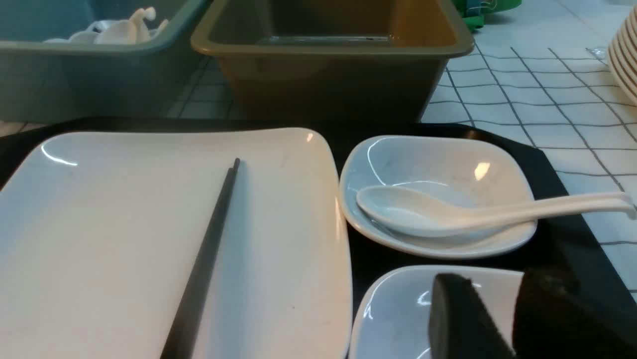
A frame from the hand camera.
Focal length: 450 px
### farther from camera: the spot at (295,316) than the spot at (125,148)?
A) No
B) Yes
A

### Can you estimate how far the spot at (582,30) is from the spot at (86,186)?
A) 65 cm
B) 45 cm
A

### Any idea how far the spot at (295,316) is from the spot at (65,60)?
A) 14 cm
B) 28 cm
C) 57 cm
B

